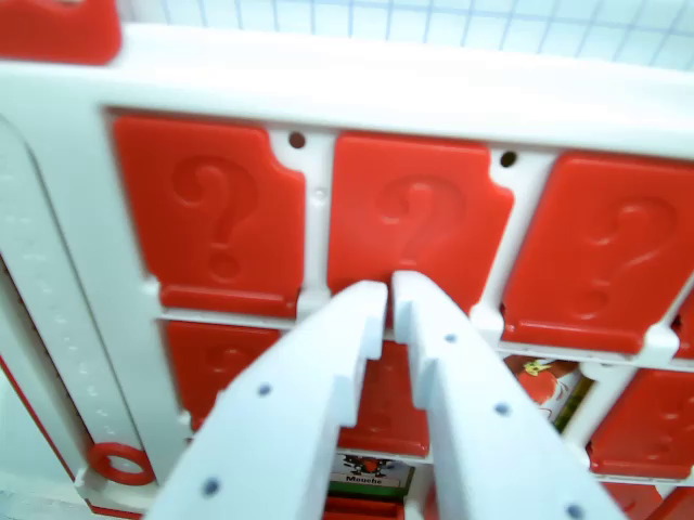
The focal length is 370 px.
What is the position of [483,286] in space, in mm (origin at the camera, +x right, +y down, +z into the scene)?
(23, 7, 66)

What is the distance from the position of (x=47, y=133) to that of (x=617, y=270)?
92mm

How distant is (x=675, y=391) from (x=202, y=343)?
0.097 meters

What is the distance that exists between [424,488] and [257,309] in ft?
0.254

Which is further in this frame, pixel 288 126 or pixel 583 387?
pixel 583 387

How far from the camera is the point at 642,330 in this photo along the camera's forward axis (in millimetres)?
67

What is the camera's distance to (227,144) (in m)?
0.055

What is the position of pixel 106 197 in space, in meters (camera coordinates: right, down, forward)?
(-0.039, -0.008, 0.061)

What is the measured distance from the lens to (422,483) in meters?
0.106

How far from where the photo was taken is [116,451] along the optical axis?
102 mm

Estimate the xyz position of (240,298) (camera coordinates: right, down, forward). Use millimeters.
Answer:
(-20, 10, 70)

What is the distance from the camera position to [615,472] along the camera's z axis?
90 mm

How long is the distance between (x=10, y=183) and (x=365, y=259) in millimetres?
62

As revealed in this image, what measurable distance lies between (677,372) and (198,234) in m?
0.094

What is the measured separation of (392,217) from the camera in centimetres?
6.0

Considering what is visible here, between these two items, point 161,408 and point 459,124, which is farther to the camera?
point 161,408

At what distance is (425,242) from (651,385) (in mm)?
58

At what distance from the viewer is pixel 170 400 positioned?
0.286ft

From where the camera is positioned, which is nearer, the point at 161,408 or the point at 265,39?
the point at 265,39

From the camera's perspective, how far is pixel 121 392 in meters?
0.091

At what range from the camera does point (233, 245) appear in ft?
0.212
